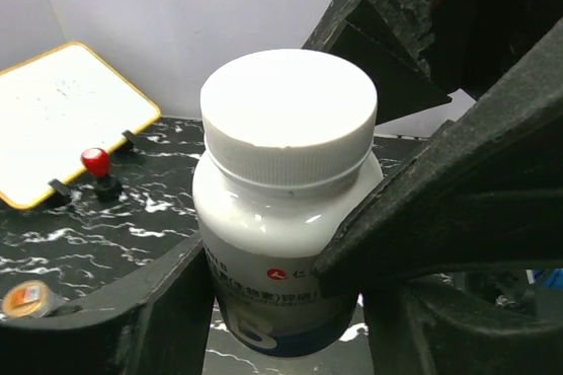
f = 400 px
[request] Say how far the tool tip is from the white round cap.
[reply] About 7.6 centimetres
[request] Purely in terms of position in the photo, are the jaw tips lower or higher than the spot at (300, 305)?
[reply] Higher
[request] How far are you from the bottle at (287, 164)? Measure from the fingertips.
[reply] About 7.6 centimetres
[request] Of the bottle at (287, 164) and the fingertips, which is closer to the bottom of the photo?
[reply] The fingertips
